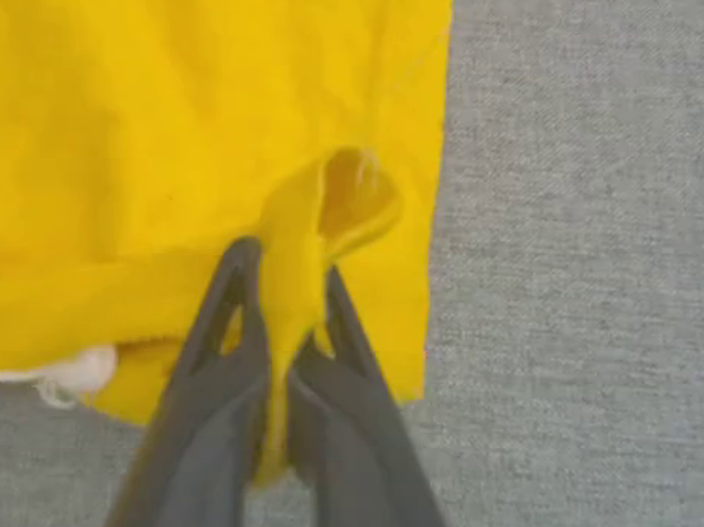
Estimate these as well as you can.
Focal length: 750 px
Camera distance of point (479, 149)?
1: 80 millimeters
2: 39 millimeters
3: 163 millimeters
3: 163 millimeters
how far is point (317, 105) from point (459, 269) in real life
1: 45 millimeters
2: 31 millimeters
1: 45 millimeters
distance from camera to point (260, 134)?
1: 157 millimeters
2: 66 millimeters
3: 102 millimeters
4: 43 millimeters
1: 157 millimeters
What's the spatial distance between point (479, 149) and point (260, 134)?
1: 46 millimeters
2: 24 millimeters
1: 46 millimeters
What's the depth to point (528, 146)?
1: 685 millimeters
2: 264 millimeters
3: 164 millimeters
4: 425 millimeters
3: 164 millimeters
